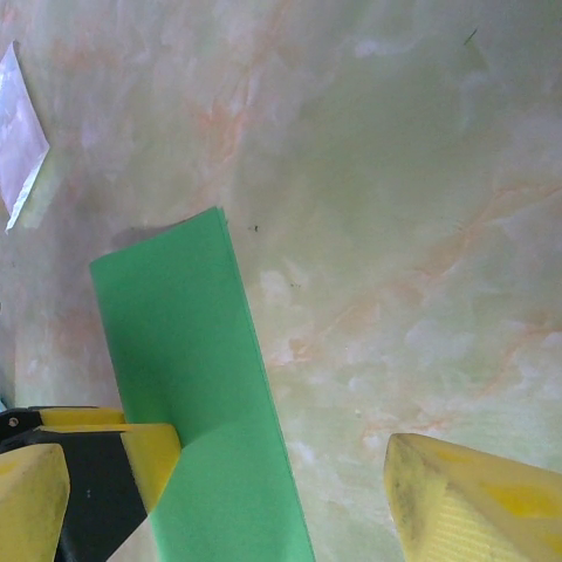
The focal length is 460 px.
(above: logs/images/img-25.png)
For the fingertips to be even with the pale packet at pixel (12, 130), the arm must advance 0.30m.
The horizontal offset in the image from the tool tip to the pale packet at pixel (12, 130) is 0.16m to the left.
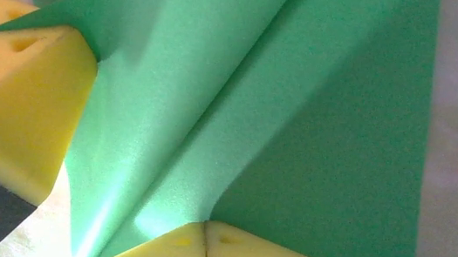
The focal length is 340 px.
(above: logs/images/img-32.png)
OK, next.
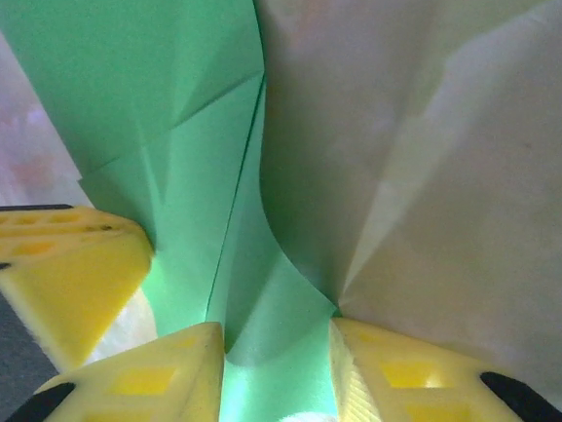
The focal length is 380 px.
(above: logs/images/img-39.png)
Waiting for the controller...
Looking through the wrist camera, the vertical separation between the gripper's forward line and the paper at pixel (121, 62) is 0.06m up.
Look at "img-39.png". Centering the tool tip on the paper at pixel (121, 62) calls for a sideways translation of 0.04m to the left.
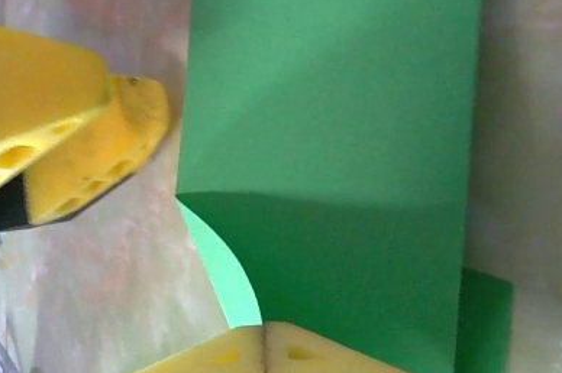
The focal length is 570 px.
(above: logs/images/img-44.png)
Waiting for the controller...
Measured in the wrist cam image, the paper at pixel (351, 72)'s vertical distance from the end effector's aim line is 0.03m up.
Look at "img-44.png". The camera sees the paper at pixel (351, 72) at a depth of 0.13m.
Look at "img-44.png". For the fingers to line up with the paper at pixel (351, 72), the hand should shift 0.02m to the right.
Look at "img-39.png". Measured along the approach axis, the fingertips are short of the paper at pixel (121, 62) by 0.04m.
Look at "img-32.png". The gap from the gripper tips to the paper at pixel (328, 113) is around 0.05m.
